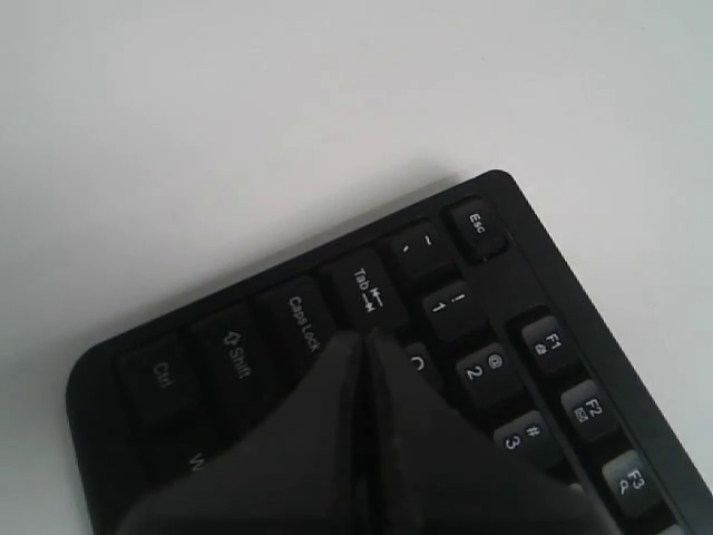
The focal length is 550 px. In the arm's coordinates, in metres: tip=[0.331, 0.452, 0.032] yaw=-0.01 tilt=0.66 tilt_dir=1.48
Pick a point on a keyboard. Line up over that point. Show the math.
Keyboard: at (461, 273)
Going straight down, the gripper lands at: (348, 404)
Gap right in the picture ≈ 0.030 m
Gap up in the picture ≈ 0.036 m
Picture right, in the arm's axes = (cos(yaw), sin(yaw)) = (cos(-0.01), sin(-0.01)) = (1.000, -0.010)
Picture up, in the arm's axes = (-sin(yaw), cos(yaw)) = (0.010, 1.000)
Move = gap right × picture right + gap up × picture up = 0.030 × (1.000, -0.010) + 0.036 × (0.010, 1.000) = (0.030, 0.036) m
Target = tip + move = (0.331, 0.452) + (0.030, 0.036) = (0.361, 0.488) m
Length of the move = √(0.030² + 0.036²) = 0.047 m
Lined up before moving (within 0.02 m)? 0.047 ≥ 0.02, so no
